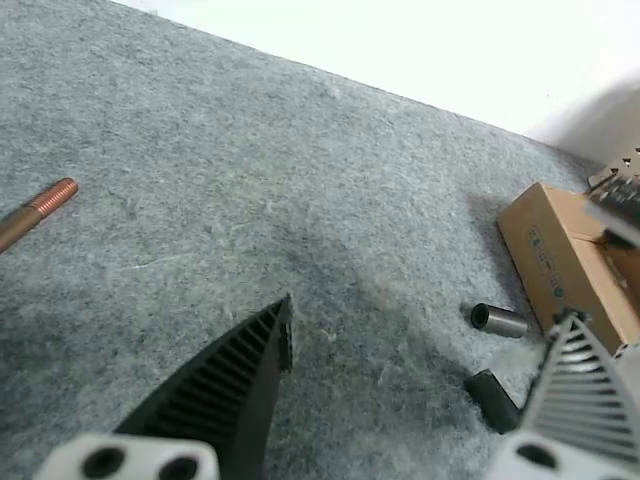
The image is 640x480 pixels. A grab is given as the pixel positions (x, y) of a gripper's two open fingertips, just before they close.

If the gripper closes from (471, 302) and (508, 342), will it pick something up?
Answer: No

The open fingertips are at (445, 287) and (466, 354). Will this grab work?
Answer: No

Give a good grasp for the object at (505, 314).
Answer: [[491, 302], [500, 350]]

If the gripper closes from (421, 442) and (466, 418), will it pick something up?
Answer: No

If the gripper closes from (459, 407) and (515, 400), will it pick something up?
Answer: Yes

